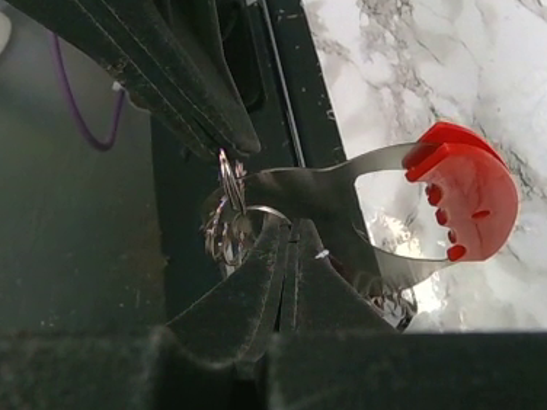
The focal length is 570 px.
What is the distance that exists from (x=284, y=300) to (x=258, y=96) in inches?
14.45

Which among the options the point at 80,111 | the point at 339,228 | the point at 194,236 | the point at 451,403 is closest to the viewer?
the point at 451,403

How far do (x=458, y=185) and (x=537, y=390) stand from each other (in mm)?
153

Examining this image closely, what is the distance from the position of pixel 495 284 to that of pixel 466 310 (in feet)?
0.071

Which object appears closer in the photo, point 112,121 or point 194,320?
point 194,320

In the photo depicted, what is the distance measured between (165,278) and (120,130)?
0.164 metres

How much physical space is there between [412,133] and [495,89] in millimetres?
59

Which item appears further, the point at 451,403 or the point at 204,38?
the point at 204,38

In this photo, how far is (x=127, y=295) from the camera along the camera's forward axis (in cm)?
45.6

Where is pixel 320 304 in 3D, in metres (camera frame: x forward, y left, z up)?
(0.091, -0.008, -0.015)

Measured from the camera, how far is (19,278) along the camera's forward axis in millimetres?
534

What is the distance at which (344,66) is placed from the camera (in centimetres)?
41.7

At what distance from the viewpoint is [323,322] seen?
8.3 cm

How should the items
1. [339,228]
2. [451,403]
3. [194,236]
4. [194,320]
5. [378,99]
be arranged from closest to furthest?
1. [451,403]
2. [194,320]
3. [339,228]
4. [378,99]
5. [194,236]

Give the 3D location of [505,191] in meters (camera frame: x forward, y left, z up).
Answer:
(0.176, -0.073, 0.004)

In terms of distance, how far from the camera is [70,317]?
1.582ft

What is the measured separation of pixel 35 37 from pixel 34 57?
32 millimetres

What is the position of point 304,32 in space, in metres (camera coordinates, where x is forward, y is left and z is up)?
(0.456, -0.025, 0.140)

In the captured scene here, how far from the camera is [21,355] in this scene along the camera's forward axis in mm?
35

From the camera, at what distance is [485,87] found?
13.80 inches

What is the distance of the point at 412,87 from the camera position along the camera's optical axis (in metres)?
0.379

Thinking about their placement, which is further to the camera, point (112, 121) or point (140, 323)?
point (112, 121)

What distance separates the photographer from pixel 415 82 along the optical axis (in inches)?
14.97
